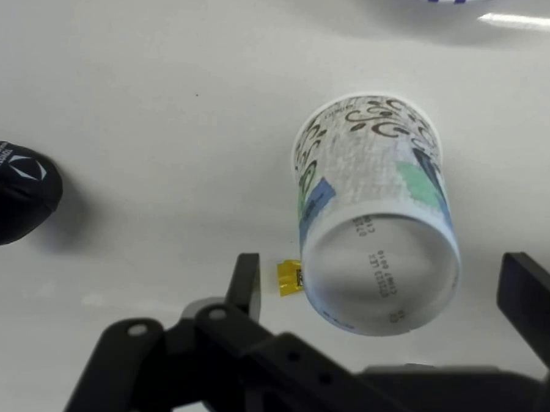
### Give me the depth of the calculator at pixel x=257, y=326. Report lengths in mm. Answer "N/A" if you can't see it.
N/A

### Of the two, the point at x=308, y=33 and the scroll-patterned paper cup, which one is farther back? Answer "N/A" if you can't see it.
The point at x=308, y=33

